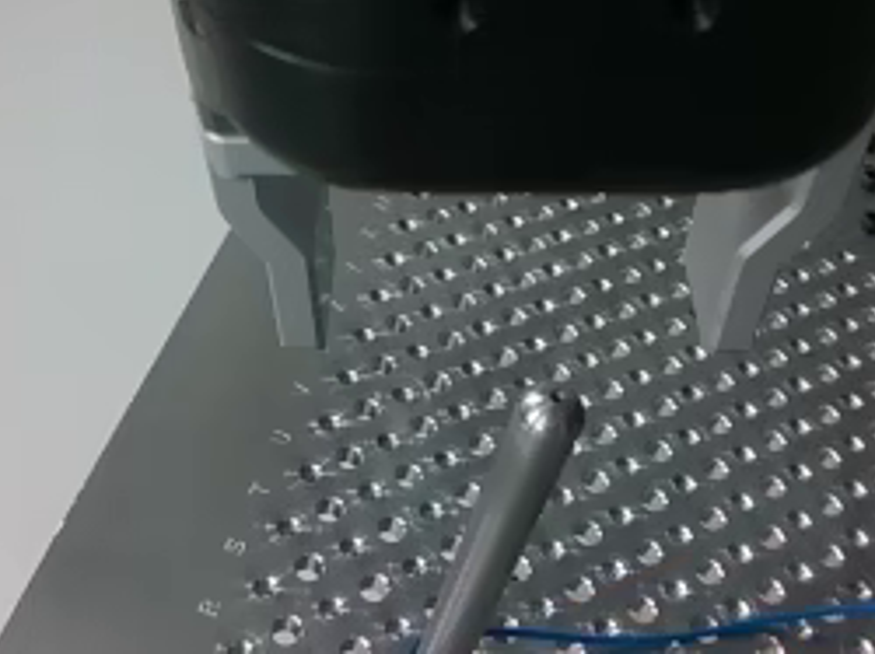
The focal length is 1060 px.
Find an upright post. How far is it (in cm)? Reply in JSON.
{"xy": [519, 459], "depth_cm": 17.8}
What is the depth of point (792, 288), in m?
0.436
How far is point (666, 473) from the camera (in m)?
0.362
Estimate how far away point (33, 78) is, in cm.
46.7
